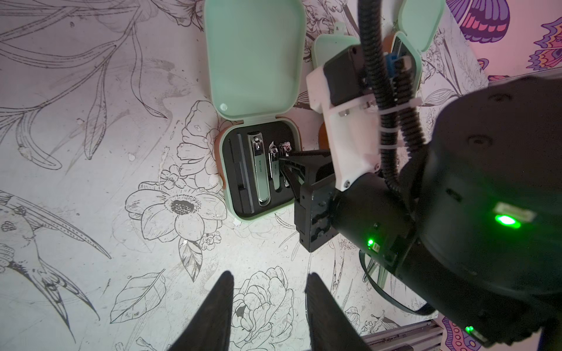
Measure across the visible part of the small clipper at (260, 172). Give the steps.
True span ≈ 8.3 cm
Edges: (254, 133), (266, 205)
Span in the image = √((266 - 254)² + (205 - 133)²) = 73 px
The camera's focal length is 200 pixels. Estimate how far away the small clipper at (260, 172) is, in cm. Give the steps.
Distance = focal length × true span / span in the image = 200 × 8.3 / 73 = 22.7 cm
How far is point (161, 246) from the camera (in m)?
0.206
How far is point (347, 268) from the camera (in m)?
0.358
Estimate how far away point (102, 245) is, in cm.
18.2
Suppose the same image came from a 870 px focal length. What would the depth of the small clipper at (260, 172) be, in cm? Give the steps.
Distance = focal length × true span / span in the image = 870 × 8.3 / 73 = 98.9 cm
